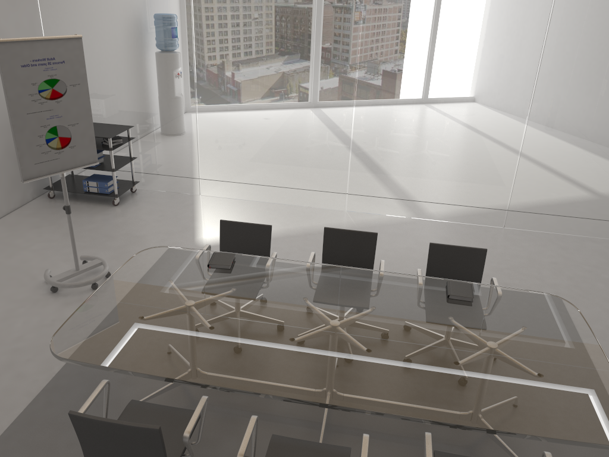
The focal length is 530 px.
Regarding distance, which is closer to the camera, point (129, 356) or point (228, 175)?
point (129, 356)

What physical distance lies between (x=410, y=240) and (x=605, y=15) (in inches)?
115

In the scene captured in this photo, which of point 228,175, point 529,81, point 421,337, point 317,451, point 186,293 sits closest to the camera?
point 317,451

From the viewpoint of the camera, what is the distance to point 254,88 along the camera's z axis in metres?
6.08

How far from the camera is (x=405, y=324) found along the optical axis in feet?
10.3

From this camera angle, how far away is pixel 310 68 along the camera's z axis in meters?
5.88

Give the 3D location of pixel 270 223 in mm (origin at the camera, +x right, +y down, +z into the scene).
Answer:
(-395, -58, 6089)

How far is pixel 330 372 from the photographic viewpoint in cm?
272

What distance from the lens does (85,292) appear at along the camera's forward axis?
462 cm

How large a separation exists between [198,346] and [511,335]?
5.89 feet

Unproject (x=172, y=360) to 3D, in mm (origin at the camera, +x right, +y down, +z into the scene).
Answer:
(-692, 688, 2756)

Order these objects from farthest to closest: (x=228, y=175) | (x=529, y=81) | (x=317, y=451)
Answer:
(x=228, y=175), (x=529, y=81), (x=317, y=451)

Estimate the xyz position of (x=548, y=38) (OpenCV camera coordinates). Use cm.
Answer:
(247, -192, 534)

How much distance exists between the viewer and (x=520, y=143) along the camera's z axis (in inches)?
229

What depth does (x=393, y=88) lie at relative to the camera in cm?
581

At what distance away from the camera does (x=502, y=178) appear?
600 centimetres

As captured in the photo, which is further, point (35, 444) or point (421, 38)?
point (421, 38)

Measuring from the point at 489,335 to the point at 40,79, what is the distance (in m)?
3.66

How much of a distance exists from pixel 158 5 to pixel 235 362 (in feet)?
15.2

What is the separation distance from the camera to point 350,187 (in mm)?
6375

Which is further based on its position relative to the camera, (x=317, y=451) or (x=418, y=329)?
(x=418, y=329)

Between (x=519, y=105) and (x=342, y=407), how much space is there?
437 cm

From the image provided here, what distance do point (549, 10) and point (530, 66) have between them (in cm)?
55
